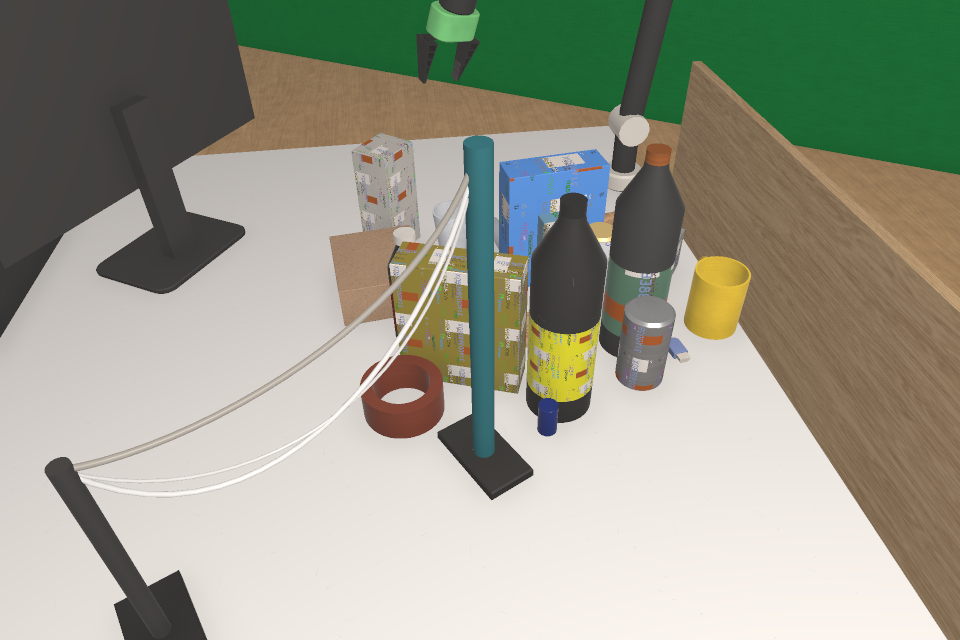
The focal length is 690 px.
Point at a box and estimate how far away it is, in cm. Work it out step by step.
Location: (386, 183)
Edges: (380, 133), (388, 227)
Size in the image = √((388 - 380)² + (227 - 133)²) = 94 px
Physical size ≈ 15.6 cm
Distance from the camera = focal length × physical size / size in the image = 690 × 15.6 / 94 = 114.5 cm
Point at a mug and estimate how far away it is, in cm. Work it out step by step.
Location: (716, 302)
Edges: (704, 337), (727, 257)
Size in the image = √((727 - 704)² + (337 - 257)²) = 83 px
Physical size ≈ 12.5 cm
Distance from the camera = focal length × physical size / size in the image = 690 × 12.5 / 83 = 103.9 cm
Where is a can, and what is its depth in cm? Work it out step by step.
Location: (644, 342)
Edges: (634, 389), (653, 296)
Size in the image = √((653 - 634)² + (389 - 296)²) = 95 px
Physical size ≈ 13.2 cm
Distance from the camera = focal length × physical size / size in the image = 690 × 13.2 / 95 = 95.9 cm
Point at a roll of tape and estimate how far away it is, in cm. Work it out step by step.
Location: (405, 414)
Edges: (378, 433), (437, 367)
Size in the image = √((437 - 378)² + (433 - 367)²) = 89 px
Physical size ≈ 11.7 cm
Distance from the camera = focal length × physical size / size in the image = 690 × 11.7 / 89 = 90.7 cm
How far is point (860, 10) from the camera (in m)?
2.689
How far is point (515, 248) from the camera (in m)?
1.093
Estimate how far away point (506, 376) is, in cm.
94.2
